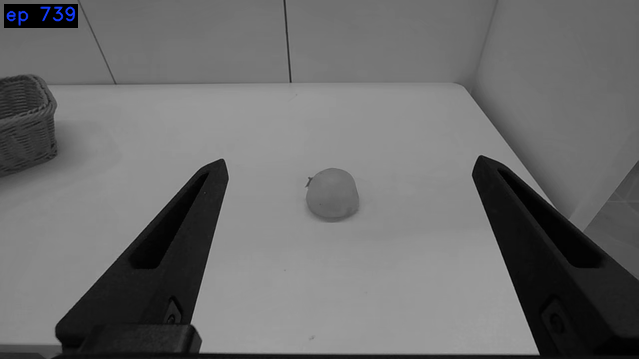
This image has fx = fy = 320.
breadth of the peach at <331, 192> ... 2.3 inches
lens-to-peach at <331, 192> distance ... 13.6 inches
